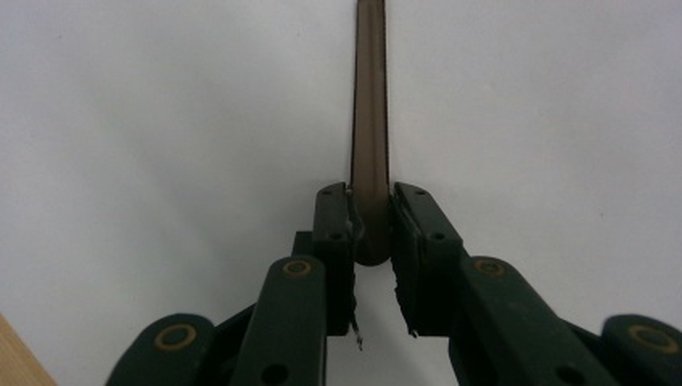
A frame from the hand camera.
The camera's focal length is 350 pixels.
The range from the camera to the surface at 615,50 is 10 cm.
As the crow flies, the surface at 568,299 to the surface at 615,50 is 8 cm.
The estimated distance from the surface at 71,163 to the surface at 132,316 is 6 cm.
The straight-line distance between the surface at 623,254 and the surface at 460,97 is 7 cm.
